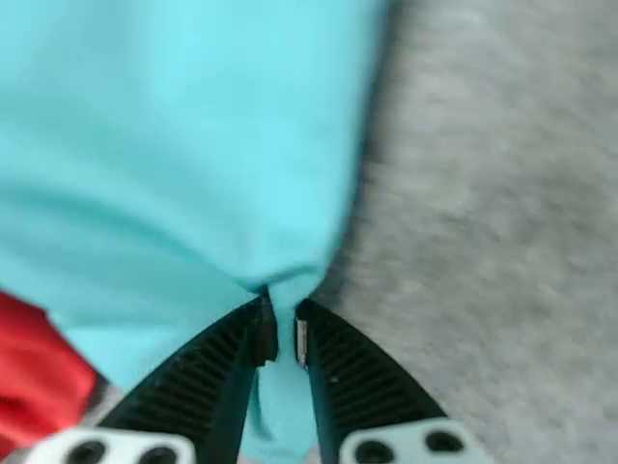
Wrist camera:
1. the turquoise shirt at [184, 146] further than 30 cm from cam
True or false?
false
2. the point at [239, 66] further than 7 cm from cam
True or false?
true
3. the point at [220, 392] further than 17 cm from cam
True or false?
false
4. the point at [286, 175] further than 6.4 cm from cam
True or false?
true
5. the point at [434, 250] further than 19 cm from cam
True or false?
false
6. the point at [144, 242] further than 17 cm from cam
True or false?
false
